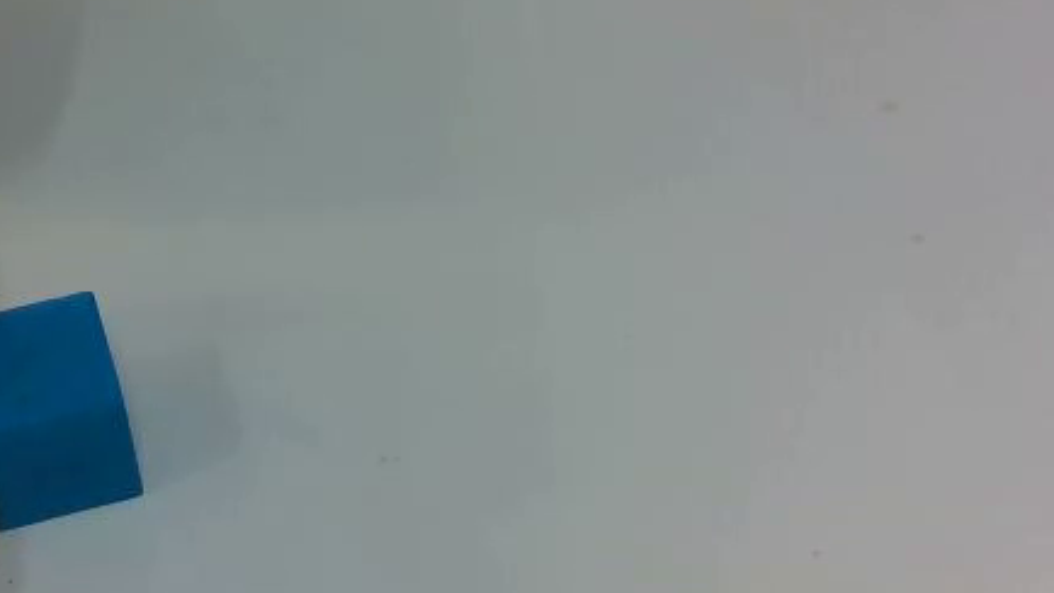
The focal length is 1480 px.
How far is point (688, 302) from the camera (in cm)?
52.8
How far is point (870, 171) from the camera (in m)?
0.569
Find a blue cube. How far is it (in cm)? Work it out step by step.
Location: (35, 380)
Opposite edges: (15, 308), (66, 513)
Size in the image = √((66 - 15)² + (513 - 308)²) = 211 px
Physical size ≈ 6.7 cm
Distance = focal length · physical size / size in the image = 1480 · 6.7 / 211 = 47.0 cm
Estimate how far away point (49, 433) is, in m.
0.444
